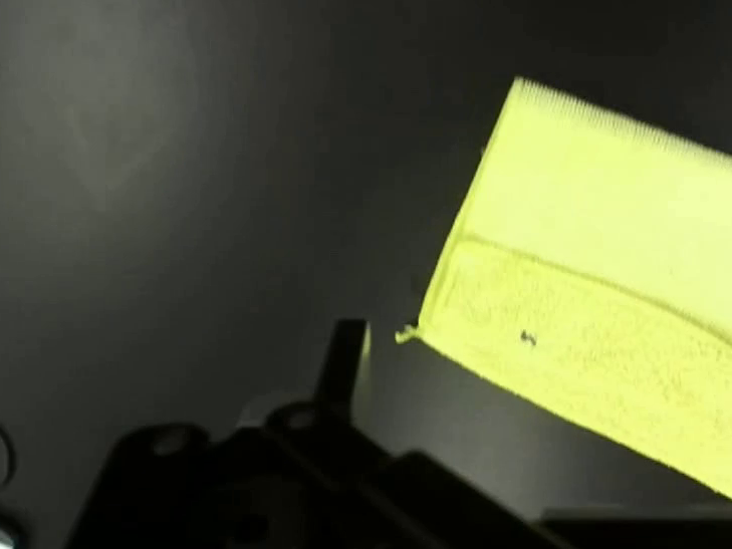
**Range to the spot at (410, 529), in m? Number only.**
0.086

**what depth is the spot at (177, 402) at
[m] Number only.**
0.430

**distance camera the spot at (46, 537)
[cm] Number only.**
48.8

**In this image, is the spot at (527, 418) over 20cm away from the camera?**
Yes.

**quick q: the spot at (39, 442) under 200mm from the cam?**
No.

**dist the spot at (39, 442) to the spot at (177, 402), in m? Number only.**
0.098

